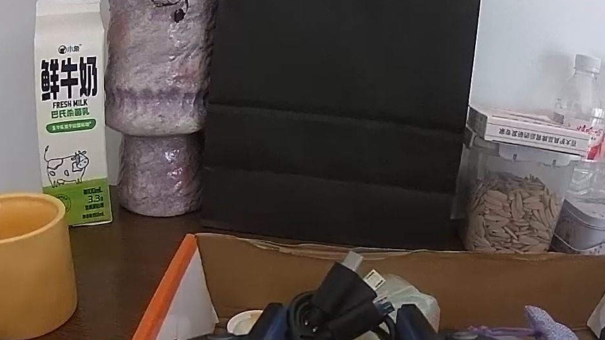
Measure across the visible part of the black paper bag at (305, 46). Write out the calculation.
Physical span ≈ 24.6 cm
Endpoints: (215, 37), (472, 65)
Span in pixels = √((472 - 215)² + (65 - 37)²) = 259 px
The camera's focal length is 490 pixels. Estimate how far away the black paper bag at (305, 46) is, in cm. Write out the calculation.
Depth = focal length · physical span / span in pixels = 490 · 24.6 / 259 = 46.5 cm
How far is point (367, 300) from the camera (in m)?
0.155
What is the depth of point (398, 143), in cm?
46.2
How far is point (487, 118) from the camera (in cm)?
39.2
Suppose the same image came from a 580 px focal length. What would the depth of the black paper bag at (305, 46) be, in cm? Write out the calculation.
Depth = focal length · physical span / span in pixels = 580 · 24.6 / 259 = 55.1 cm
